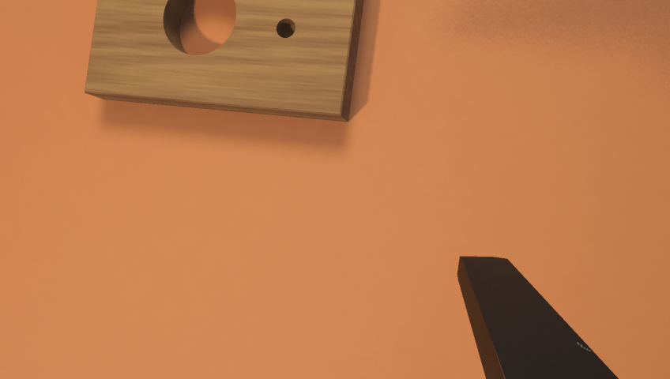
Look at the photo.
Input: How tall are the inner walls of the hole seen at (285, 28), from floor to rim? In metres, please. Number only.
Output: 0.006
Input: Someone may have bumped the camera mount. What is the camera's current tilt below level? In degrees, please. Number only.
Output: 77
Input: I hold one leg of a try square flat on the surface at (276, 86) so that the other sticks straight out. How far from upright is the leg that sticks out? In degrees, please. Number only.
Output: 0
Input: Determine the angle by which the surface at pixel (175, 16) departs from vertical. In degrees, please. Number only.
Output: 0
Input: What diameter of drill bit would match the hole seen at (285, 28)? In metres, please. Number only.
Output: 0.007
